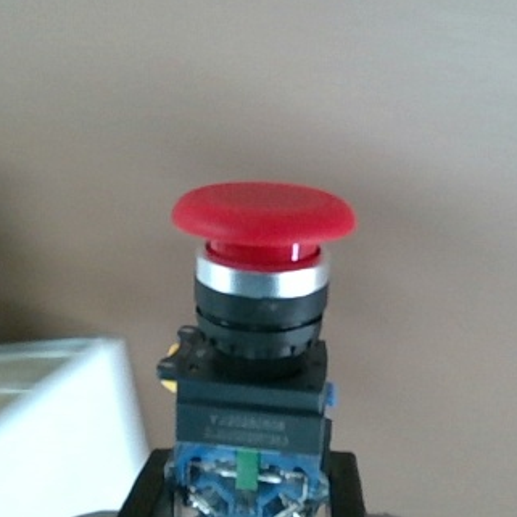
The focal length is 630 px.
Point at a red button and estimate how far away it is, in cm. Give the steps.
Pixel: (260, 213)
Edges: (177, 227), (353, 227)
Apparent size = 353 - 177 = 176 px
Actual size ≈ 3.8 cm
Distance from the camera = focal length · actual size / apparent size = 630 · 3.8 / 176 = 13.6 cm
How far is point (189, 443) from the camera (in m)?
0.14
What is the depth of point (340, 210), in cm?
13.8
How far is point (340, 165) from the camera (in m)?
0.38
